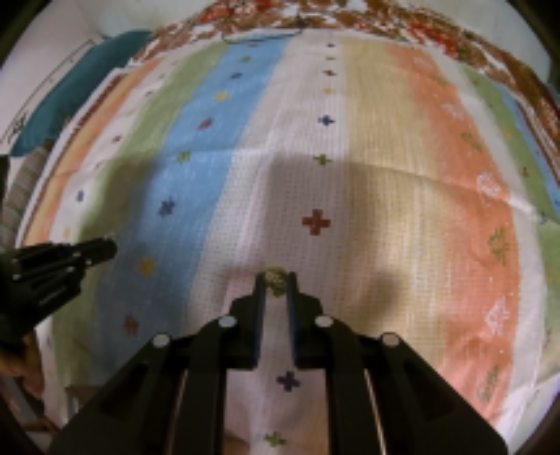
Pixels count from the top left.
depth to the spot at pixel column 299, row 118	20.2cm
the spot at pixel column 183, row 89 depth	27.3cm
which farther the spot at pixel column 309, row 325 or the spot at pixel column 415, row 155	the spot at pixel column 415, row 155
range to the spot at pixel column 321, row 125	19.4cm
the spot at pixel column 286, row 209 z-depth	16.4cm
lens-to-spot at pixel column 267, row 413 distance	10.9cm
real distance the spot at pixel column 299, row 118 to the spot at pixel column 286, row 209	10.7cm
